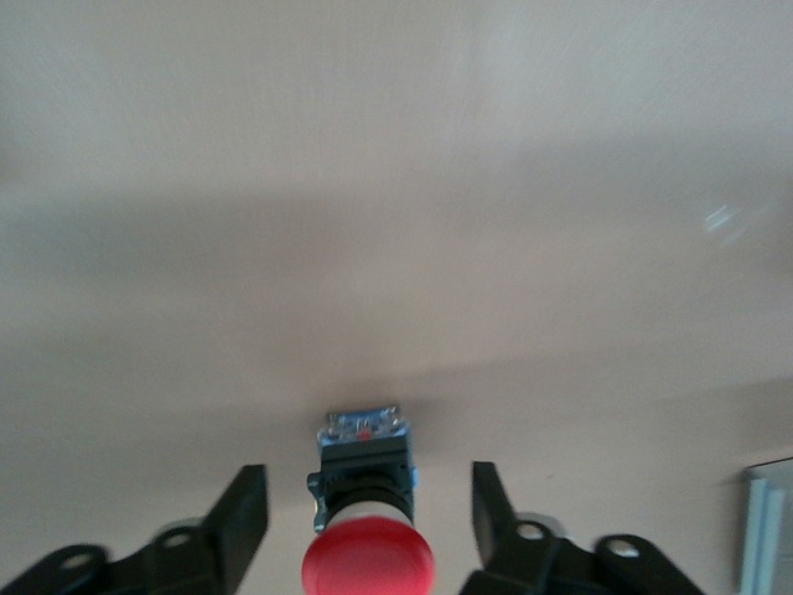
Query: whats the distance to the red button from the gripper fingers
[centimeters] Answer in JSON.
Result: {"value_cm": 3}
